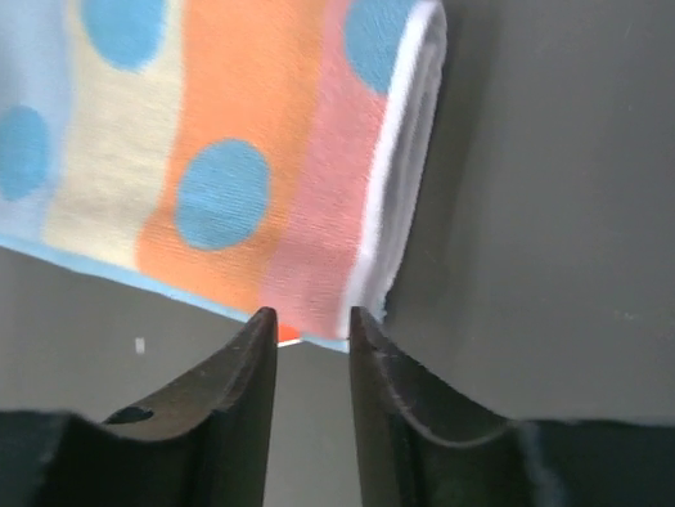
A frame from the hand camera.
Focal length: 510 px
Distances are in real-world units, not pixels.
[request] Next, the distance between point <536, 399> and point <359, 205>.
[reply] About 3.7 inches
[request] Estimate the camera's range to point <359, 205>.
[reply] About 6.9 inches
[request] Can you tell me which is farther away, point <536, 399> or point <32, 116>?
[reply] Point <32, 116>
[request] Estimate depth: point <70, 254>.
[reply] About 9.4 inches
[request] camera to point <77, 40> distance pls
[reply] About 8.6 inches
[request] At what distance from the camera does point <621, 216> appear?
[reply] About 6.7 inches
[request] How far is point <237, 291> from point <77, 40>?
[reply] About 5.3 inches
